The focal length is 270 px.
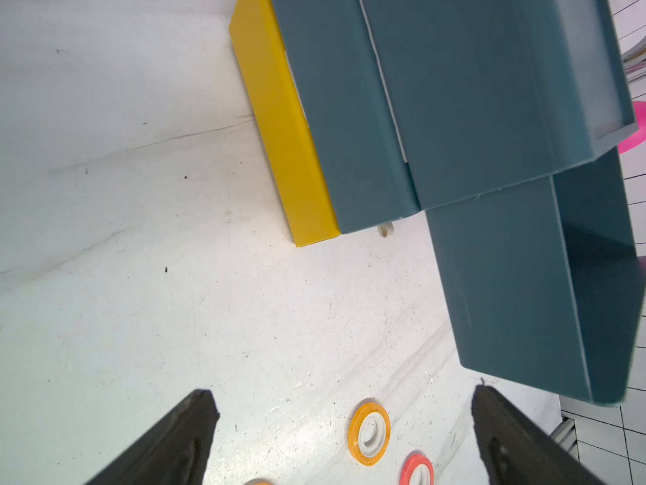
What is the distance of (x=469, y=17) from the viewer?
0.359 ft

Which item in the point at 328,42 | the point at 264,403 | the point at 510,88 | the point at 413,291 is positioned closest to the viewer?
the point at 510,88

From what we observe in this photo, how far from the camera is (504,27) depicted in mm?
101

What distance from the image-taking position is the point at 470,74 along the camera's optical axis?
11.4 cm

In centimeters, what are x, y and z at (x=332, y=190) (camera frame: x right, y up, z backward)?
(0.8, 3.6, -20.5)

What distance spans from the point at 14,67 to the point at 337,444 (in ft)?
1.226

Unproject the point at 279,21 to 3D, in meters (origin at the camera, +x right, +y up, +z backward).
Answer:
(-0.031, 0.150, -0.199)

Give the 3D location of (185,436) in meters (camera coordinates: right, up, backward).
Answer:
(-0.040, -0.052, -0.080)

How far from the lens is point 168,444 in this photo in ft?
0.238

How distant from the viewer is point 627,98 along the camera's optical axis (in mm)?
192

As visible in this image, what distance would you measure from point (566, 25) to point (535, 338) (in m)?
0.119

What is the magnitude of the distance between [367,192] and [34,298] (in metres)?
0.212

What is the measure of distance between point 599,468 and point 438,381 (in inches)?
22.04

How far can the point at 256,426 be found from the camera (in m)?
0.235

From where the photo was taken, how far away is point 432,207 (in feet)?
0.475

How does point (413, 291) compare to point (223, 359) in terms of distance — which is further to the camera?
point (413, 291)

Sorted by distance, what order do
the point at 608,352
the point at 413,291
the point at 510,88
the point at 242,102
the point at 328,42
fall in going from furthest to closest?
the point at 413,291 > the point at 242,102 > the point at 328,42 > the point at 608,352 > the point at 510,88

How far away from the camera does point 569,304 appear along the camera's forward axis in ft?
0.354

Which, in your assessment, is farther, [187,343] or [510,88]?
[187,343]

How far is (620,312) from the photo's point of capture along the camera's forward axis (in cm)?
15.2

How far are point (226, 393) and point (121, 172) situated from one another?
17.7 cm

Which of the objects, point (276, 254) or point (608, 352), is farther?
point (276, 254)

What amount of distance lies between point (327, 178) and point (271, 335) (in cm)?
14.2
